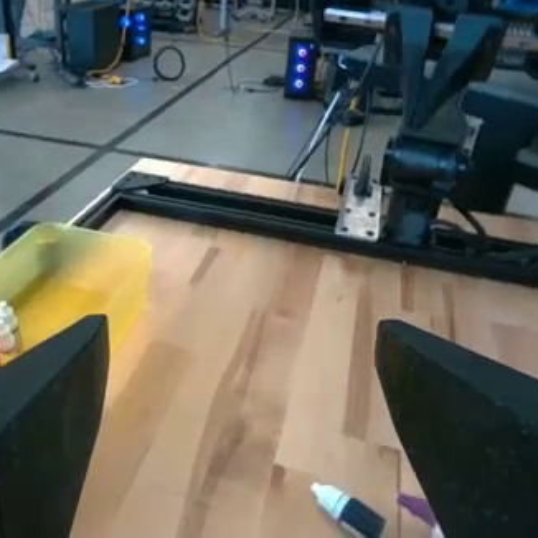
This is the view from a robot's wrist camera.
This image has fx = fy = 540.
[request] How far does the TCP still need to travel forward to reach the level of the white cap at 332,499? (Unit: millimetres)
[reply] 169 millimetres
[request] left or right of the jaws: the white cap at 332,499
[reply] right
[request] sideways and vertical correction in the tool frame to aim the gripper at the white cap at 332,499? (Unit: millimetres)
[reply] right: 77 millimetres; down: 214 millimetres
